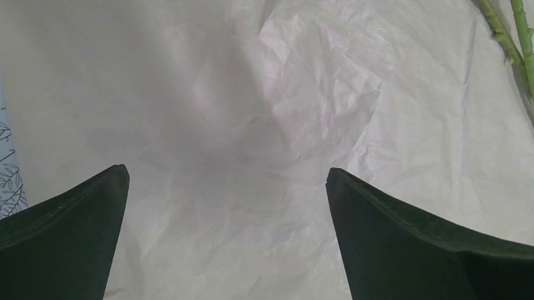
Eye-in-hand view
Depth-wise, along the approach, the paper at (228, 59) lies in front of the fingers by 6.9 cm.
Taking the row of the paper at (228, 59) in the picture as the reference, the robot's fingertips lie below it.
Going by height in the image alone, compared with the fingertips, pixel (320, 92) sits higher.
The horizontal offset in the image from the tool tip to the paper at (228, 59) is 0.1 cm to the left.
